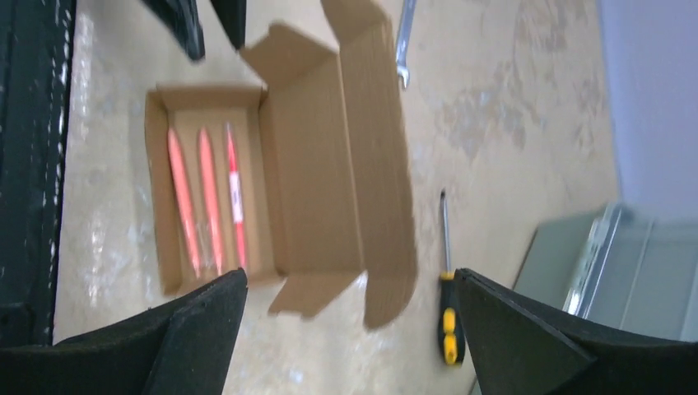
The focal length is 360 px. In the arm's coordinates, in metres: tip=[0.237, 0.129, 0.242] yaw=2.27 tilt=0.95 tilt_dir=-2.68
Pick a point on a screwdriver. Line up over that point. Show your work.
Screwdriver: at (448, 322)
Going straight down, the gripper lands at: (285, 250)
Offset right in the image ≈ 0.182 m
Offset up in the image ≈ -0.083 m
Image right, in the arm's axes = (cos(yaw), sin(yaw)) = (cos(2.27), sin(2.27)) = (-0.644, 0.765)
Image up, in the arm's axes = (-sin(yaw), cos(yaw)) = (-0.765, -0.644)
Move = offset right × image right + offset up × image up = 0.182 × (-0.644, 0.765) + (-0.083) × (-0.765, -0.644) = (-0.054, 0.193) m
New position = tip + move = (0.237, 0.129) + (-0.054, 0.193) = (0.183, 0.322) m
Distance to move = √((-0.054)² + 0.193²) = 0.200 m
Already lined up (within 0.02 m)? 0.200 ≥ 0.02, so no
